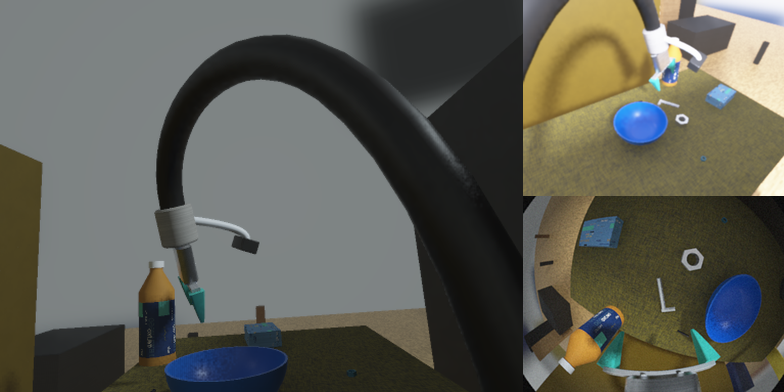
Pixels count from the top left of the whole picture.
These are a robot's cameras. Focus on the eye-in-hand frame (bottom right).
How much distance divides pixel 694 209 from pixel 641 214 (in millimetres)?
121

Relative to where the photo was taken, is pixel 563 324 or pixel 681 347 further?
pixel 563 324

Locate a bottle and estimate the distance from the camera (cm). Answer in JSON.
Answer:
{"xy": [592, 338], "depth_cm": 13.2}

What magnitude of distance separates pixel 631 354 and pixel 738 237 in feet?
2.43

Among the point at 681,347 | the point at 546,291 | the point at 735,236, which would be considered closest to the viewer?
the point at 735,236

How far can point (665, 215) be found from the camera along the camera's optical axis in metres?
0.15

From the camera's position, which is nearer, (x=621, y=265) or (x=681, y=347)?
(x=621, y=265)

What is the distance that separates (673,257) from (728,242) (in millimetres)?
138

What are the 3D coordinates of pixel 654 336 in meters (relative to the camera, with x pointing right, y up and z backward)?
(0.004, -0.117, -0.247)

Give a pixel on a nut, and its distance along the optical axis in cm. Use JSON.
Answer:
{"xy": [697, 258], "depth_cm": 15.8}

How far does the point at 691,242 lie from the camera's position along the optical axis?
0.534 ft

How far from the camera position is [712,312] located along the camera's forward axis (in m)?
0.19

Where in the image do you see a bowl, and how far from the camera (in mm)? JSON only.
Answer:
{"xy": [733, 308], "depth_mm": 181}

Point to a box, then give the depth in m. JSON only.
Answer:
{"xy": [601, 232], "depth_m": 0.152}

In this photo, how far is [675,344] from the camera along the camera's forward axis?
0.25 metres

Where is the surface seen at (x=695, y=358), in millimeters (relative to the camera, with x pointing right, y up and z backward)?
(368, -560, -644)

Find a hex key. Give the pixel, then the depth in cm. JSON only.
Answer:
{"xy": [662, 297], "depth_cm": 20.0}

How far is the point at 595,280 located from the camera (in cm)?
22.7

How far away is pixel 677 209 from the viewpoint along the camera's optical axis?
14.3 cm

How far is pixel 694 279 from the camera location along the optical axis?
0.18 metres

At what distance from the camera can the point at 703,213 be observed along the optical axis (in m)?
0.13

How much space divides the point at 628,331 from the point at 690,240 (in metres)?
0.28
